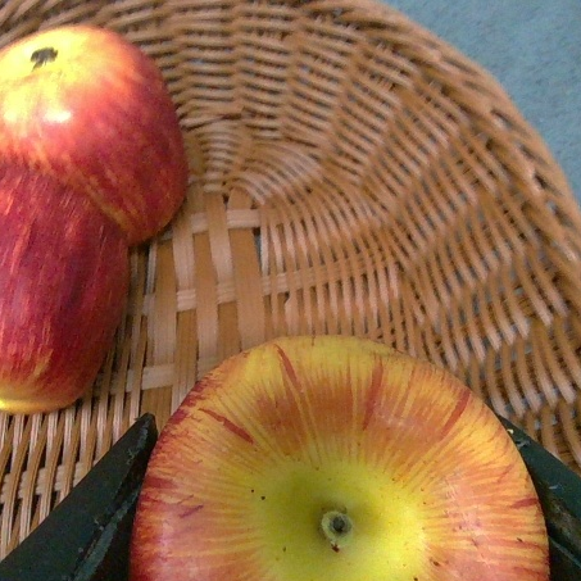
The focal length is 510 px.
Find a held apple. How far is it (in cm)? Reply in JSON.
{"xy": [337, 494], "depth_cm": 7.1}
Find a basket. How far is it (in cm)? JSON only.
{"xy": [394, 218], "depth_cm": 20.7}
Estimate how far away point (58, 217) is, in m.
0.134
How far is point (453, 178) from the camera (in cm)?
18.6
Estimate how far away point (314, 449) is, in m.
0.072
